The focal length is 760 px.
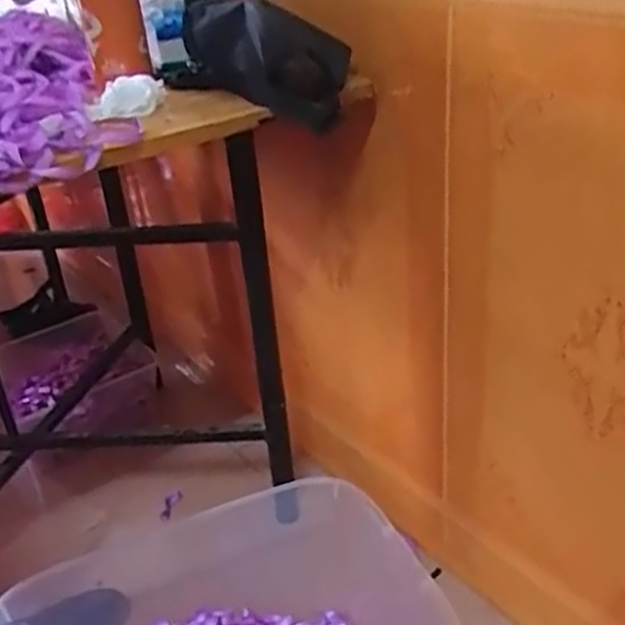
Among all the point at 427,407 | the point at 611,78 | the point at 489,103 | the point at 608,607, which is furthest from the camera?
the point at 427,407

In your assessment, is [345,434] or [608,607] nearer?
[608,607]

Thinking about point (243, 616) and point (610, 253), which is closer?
point (610, 253)

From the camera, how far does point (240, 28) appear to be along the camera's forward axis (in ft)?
2.739

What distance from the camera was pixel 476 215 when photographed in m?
0.862

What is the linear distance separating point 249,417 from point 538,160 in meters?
0.876

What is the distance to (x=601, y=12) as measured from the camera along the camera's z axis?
0.628m

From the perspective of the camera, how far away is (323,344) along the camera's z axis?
50.39 inches

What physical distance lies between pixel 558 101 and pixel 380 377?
682mm

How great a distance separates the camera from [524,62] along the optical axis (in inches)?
27.03

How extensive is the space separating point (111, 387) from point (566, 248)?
3.013ft

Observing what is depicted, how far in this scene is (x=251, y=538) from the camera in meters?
1.218

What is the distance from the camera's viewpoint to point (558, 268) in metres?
0.787

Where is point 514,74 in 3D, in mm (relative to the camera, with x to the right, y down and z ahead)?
(186, -219, 700)

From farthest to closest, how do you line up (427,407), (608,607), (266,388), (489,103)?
(427,407) → (266,388) → (608,607) → (489,103)

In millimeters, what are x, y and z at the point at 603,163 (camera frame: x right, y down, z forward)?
(270, -137, 701)

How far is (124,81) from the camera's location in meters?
0.797

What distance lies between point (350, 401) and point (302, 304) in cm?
19.7

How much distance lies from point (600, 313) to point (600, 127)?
0.591 ft

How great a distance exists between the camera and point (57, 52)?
989 mm

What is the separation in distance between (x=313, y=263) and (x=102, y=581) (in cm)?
59.1

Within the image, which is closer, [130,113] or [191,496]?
[130,113]

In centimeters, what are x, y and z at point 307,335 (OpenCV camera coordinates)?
(-0.8, 3.9, 125.9)
